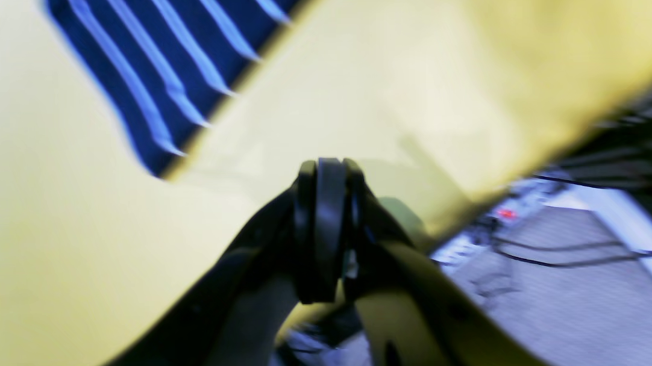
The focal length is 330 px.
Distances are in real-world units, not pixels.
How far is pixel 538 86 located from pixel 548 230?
32.49 inches

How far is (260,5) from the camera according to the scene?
198 mm

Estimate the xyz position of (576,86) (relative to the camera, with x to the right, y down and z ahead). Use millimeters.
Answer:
(109, -42, 144)

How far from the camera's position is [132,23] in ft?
0.754

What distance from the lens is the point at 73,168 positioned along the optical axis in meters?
0.254

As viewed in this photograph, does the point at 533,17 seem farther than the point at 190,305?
Yes

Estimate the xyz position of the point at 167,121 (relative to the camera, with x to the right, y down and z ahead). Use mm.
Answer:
(-108, -42, 225)

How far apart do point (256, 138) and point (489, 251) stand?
0.842 m

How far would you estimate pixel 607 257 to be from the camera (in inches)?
30.09

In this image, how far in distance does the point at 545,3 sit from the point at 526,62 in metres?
0.025

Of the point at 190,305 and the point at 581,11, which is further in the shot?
the point at 581,11

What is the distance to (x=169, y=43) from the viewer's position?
0.221 metres

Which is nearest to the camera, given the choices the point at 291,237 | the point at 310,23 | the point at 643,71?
the point at 291,237

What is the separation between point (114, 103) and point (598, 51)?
0.287 metres

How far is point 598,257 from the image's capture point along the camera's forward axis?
772 mm

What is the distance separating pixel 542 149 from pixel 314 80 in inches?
4.75

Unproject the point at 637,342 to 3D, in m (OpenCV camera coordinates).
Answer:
(0.727, 0.374, 0.741)

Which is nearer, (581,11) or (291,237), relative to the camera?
(291,237)

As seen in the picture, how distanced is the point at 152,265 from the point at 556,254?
2.988 feet

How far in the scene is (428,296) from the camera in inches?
2.52

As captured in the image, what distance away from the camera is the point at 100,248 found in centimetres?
25.4

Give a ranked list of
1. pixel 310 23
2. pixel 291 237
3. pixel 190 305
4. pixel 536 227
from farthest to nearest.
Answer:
pixel 536 227, pixel 310 23, pixel 291 237, pixel 190 305

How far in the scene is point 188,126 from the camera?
0.221 m
